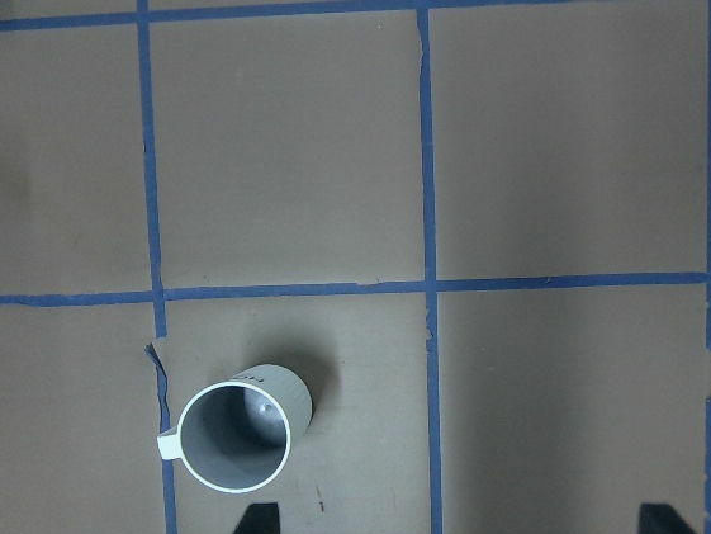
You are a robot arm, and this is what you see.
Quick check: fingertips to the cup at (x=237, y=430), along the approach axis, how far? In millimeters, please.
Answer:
Approximately 343 millimeters.
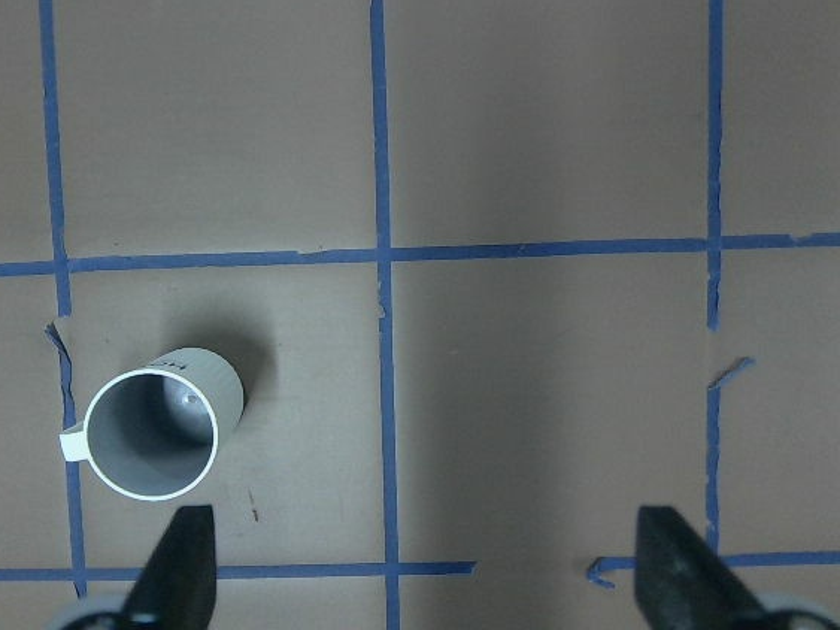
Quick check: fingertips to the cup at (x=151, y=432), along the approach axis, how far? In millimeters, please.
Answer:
Approximately 330 millimeters.
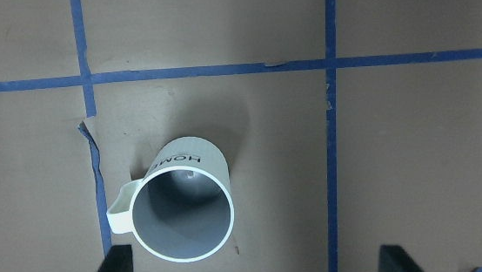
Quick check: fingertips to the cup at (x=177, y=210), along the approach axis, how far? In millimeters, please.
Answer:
Approximately 220 millimeters.
